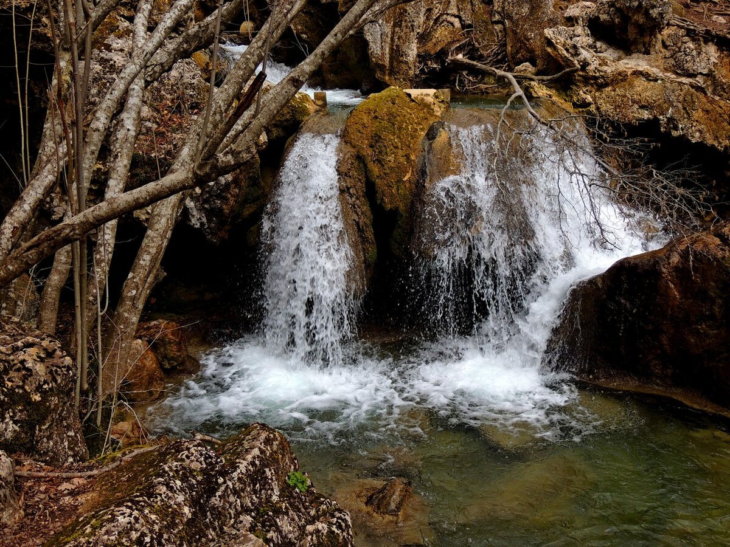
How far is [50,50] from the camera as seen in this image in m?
5.45

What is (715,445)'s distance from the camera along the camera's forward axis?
4719 millimetres

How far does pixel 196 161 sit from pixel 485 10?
11921 mm

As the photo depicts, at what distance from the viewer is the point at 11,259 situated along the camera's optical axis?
2.36m

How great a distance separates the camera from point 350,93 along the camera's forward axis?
12.0 metres

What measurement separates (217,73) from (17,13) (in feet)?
13.0

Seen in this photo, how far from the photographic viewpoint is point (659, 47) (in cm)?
952

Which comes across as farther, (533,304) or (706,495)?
(533,304)

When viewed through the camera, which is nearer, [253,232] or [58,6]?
[58,6]

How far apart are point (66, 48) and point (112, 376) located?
2938 mm

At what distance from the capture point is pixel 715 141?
27.8 feet

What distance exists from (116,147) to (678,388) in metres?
6.50

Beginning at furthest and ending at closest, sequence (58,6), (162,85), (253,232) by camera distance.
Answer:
(253,232) → (162,85) → (58,6)

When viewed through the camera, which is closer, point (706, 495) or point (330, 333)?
point (706, 495)

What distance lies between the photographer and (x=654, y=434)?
16.2ft

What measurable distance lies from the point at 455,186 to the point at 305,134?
2634 mm

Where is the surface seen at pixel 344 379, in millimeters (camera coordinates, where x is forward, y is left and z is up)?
(6473, 286, -1448)

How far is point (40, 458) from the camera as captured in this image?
2260 mm

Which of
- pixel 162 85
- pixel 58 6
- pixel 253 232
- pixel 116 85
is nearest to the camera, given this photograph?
pixel 116 85

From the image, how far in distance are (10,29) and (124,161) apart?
3.03 metres

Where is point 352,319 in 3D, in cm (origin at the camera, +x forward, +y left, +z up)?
(732, 19, -72)

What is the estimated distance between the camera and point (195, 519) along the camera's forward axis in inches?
71.7

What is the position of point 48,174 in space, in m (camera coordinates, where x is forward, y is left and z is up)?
(3.53, 2.35, 0.73)
